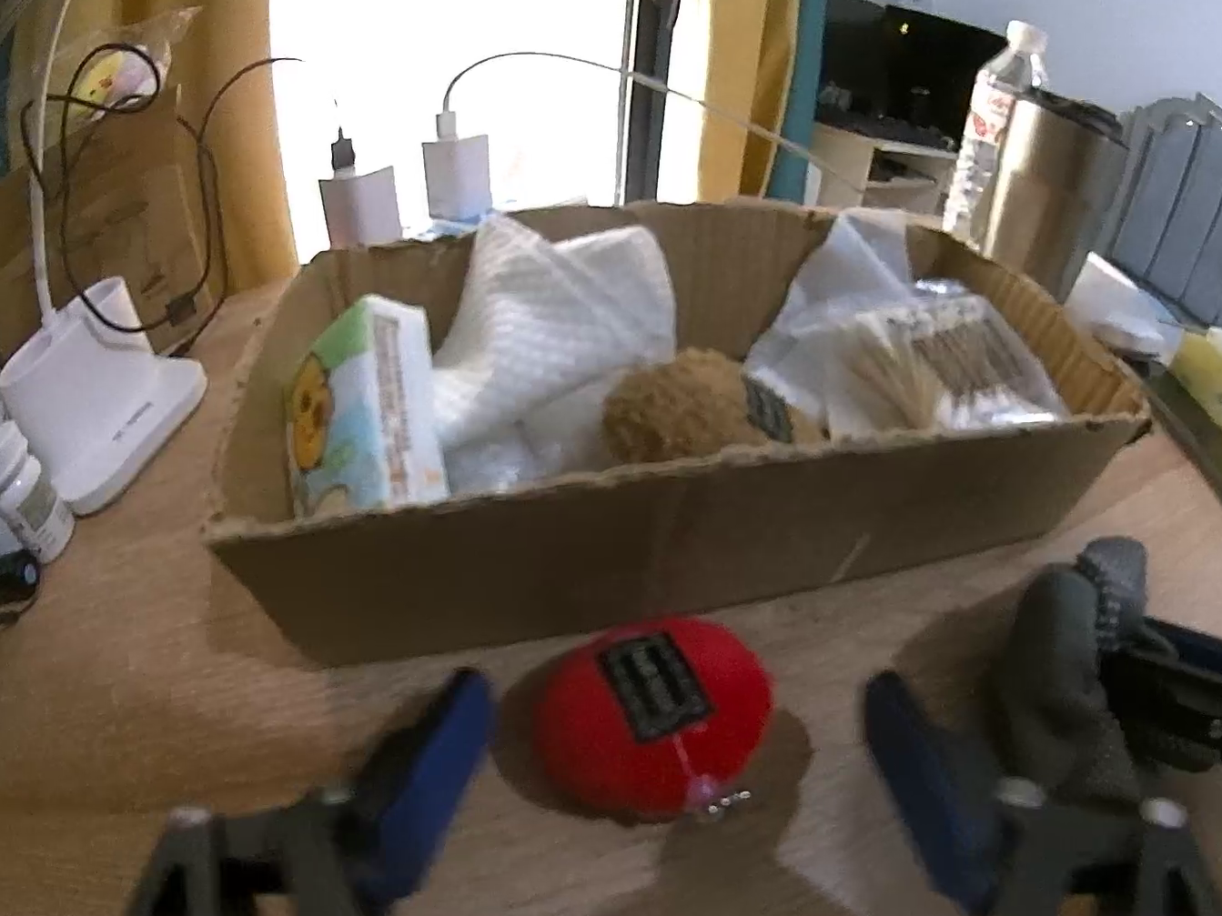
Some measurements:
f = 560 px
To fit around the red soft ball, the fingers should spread five centimetres.
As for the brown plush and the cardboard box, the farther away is the brown plush.
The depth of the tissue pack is ten centimetres.
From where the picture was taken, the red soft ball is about ten centimetres away.
